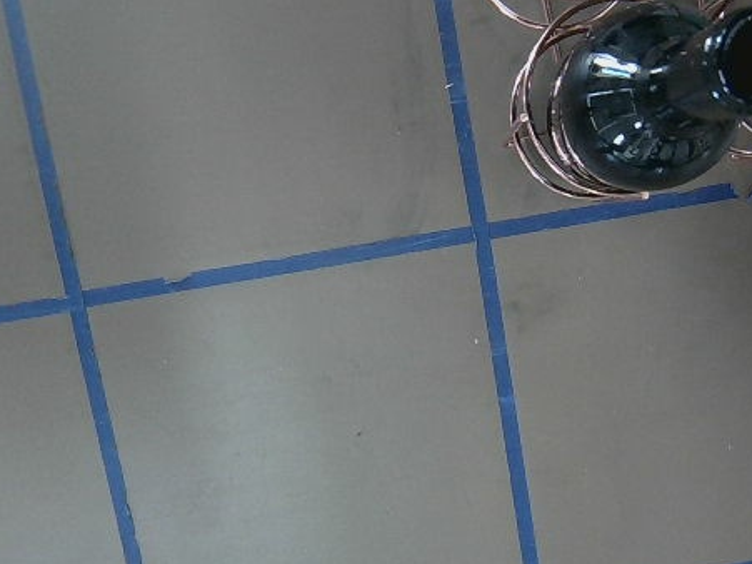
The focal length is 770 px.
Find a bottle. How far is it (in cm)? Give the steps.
Pixel: (656, 90)
Edge pixels: (678, 184), (685, 11)
Span in the image = √((685 − 678)² + (184 − 11)²) = 173 px
Actual span ≈ 6.4 cm
Distance from the camera = focal length × actual span ÷ span in the image = 770 × 6.4 ÷ 173 = 28.5 cm
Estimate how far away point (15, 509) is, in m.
0.474
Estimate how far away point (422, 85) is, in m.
0.446
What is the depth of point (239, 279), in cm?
45.9
